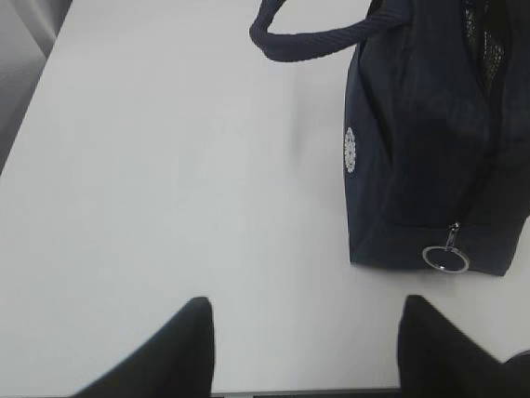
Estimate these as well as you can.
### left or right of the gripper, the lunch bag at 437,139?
right

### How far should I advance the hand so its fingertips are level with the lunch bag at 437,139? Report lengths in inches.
4.7

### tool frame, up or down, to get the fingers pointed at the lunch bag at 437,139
up

